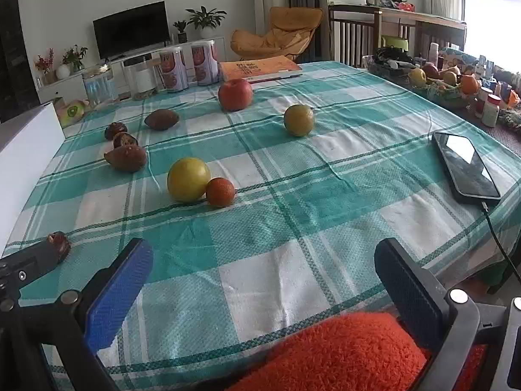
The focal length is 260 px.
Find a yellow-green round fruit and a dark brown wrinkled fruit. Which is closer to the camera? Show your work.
Yellow-green round fruit: pixel (188, 175), depth ≈ 28.0 cm
Dark brown wrinkled fruit: pixel (126, 158), depth ≈ 33.6 cm
Comparison: 28.0 < 33.6
Closer to the camera: yellow-green round fruit
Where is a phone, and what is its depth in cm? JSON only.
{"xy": [472, 183], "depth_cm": 25.7}
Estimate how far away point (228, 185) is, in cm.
28.0
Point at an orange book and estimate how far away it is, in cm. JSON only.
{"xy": [273, 67], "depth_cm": 68.7}
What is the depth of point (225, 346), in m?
0.16
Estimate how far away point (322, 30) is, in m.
2.34
